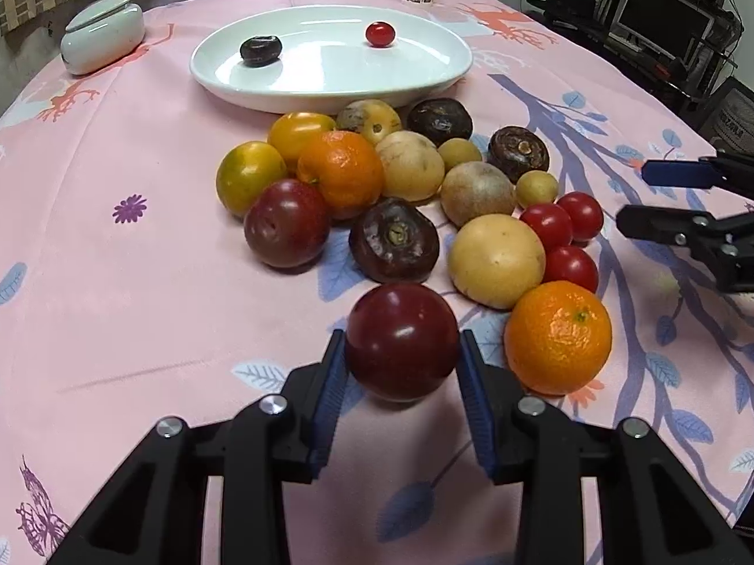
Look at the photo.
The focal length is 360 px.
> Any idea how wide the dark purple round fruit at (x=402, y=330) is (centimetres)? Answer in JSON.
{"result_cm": 3.5}
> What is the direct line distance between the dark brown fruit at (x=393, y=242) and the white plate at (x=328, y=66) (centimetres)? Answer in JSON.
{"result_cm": 22.2}
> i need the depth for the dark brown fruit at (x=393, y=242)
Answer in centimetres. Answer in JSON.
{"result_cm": 15.9}
